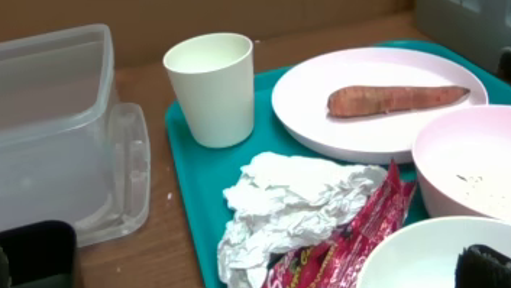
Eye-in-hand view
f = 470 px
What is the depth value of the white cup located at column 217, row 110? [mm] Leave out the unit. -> 387
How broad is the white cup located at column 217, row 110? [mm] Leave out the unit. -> 63
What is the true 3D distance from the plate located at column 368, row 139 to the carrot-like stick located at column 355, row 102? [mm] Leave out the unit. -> 36
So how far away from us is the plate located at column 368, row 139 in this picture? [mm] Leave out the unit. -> 393
